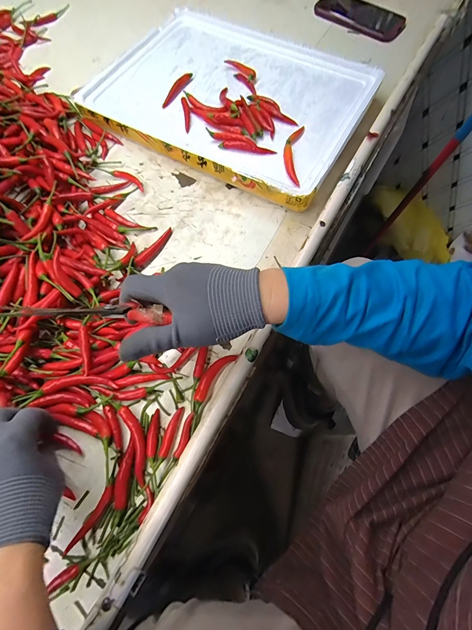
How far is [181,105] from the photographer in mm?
465

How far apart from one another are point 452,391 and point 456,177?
1.202 m

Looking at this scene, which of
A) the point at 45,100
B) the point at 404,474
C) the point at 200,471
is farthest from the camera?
the point at 45,100

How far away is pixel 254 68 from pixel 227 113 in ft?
0.397

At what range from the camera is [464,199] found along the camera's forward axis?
3.992ft

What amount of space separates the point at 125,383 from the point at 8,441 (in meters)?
0.108

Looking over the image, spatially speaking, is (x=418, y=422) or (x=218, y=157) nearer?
(x=418, y=422)

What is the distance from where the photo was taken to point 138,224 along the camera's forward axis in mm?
423

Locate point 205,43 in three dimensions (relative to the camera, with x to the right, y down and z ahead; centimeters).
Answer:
(-5.3, -47.4, 52.5)

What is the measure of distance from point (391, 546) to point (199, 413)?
10.32 inches

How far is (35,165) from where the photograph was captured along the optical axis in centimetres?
41.6

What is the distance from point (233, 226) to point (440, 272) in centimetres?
25.3

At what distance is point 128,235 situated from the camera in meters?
0.416

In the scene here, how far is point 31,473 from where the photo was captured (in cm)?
25.0

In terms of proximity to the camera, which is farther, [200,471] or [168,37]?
[168,37]

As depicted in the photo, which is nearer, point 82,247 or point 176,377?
point 176,377

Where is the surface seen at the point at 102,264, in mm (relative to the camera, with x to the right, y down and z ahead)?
(-171, -66, 398)

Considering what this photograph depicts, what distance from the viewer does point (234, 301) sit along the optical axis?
24.3 centimetres

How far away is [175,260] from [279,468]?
2.807 feet

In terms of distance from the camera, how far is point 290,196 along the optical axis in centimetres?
39.2

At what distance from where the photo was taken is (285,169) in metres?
0.413

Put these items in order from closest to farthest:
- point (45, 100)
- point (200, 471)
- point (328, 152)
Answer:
point (200, 471) → point (328, 152) → point (45, 100)

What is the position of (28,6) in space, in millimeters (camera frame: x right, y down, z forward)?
(-407, -605, 596)
